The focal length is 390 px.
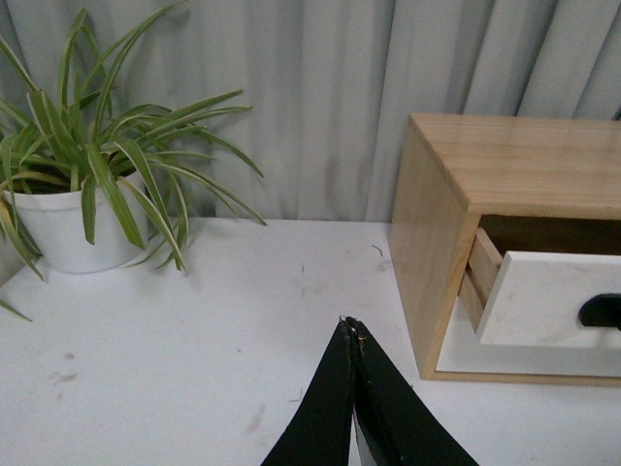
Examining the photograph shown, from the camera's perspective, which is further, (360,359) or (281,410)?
(281,410)

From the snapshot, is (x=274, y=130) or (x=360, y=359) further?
(x=274, y=130)

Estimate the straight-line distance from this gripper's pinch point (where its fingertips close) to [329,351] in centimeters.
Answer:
1.9

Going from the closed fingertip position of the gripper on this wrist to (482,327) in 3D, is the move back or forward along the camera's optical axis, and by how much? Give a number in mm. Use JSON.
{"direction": "forward", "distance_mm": 181}

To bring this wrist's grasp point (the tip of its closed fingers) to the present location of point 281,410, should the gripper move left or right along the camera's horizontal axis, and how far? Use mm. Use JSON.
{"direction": "left", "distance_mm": 36}

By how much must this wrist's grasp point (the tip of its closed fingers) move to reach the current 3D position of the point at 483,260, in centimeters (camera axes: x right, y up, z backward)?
(12.0, 0.5, -18.6)

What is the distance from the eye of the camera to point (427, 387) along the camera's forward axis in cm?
39.6

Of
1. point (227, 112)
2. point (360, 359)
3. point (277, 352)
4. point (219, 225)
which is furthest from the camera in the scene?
point (219, 225)

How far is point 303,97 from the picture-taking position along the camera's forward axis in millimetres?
555

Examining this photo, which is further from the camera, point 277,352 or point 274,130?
point 274,130

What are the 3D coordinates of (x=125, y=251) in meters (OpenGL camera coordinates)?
(-0.258, -0.019, -0.540)

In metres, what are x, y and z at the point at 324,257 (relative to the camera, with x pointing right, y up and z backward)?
(0.022, -0.029, -0.587)

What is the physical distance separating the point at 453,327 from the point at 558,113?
1.240 feet

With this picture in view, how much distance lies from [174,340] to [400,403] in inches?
16.41

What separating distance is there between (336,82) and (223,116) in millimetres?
173

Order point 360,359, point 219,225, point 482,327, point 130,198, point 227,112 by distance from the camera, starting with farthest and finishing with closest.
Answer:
point 219,225 > point 227,112 > point 130,198 > point 482,327 > point 360,359

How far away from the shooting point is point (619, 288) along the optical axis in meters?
0.259

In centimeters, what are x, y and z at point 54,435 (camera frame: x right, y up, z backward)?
(-22.6, -17.4, -34.0)

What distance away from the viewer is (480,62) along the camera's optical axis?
0.504 m

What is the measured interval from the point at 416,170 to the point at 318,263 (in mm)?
202

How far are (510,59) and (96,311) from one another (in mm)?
623

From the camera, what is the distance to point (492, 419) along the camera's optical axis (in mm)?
367

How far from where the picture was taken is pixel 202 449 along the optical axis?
335 millimetres

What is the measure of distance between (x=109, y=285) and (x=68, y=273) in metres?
0.070

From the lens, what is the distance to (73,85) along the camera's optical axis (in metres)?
0.517

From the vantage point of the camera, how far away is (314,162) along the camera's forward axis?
617 mm

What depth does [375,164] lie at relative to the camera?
0.604m
